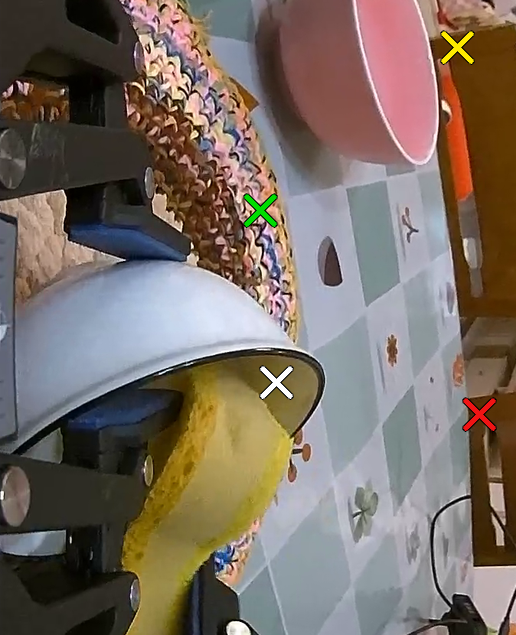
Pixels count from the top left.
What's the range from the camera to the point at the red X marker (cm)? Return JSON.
{"result_cm": 84.1}

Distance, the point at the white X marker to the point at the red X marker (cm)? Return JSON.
{"result_cm": 77.8}

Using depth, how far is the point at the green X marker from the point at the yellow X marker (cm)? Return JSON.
{"result_cm": 53.5}

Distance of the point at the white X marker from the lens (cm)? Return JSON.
{"result_cm": 15.3}

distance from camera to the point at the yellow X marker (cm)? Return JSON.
{"result_cm": 68.3}

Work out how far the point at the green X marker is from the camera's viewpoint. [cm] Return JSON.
{"result_cm": 33.2}

